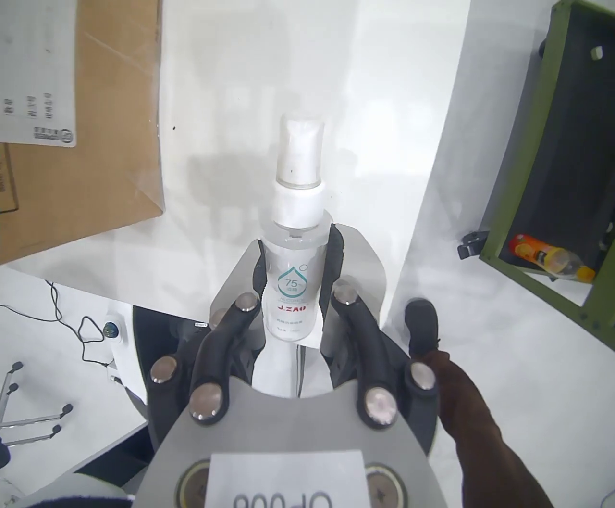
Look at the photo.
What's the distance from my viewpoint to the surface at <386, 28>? About 13.4 centimeters
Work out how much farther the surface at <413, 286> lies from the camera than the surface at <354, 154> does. About 65.6 centimeters
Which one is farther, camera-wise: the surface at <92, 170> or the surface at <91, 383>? The surface at <91, 383>
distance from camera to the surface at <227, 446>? About 5.2 centimeters
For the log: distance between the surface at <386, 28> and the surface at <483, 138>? About 72.5 centimeters
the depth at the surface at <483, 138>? About 64.3 centimeters
